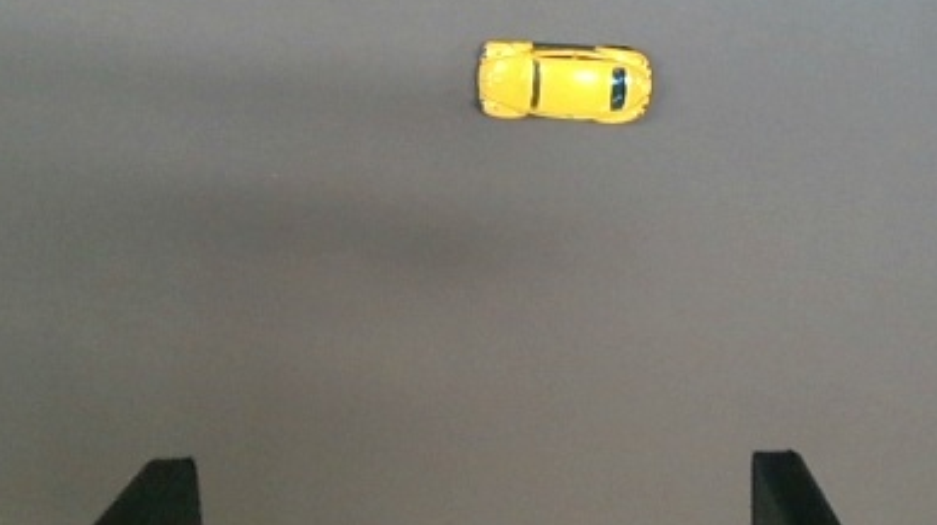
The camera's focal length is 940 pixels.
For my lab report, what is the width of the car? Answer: It measures about 44 millimeters.
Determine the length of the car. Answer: Around 108 millimeters long.
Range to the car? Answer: 569 millimeters, roughly.
